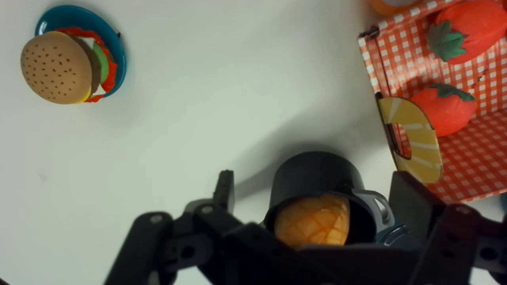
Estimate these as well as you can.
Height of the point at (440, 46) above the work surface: 36 mm
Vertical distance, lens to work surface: 322 mm
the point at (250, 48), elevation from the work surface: 0 mm
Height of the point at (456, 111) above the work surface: 58 mm
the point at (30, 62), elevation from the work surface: 65 mm
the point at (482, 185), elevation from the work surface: 92 mm
